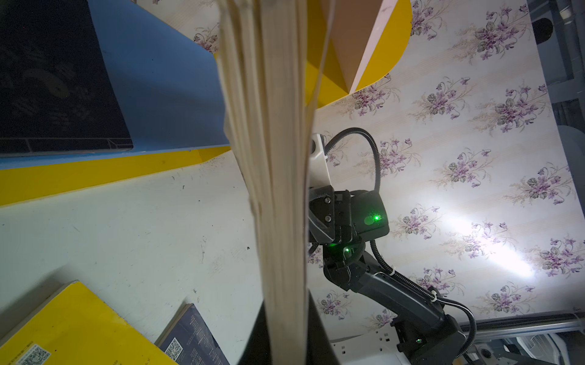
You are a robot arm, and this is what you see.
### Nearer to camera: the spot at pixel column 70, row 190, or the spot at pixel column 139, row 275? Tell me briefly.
The spot at pixel column 70, row 190.

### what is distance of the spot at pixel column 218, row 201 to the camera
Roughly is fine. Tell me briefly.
Roughly 56 centimetres from the viewpoint.

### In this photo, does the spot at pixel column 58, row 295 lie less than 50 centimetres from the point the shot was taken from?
yep

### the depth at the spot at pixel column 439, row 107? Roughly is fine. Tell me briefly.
Somewhere near 64 centimetres.

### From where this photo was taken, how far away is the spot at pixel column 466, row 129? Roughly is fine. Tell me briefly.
Approximately 64 centimetres.

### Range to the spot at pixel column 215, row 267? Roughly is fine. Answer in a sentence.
The camera is 47 centimetres from the spot at pixel column 215, row 267.

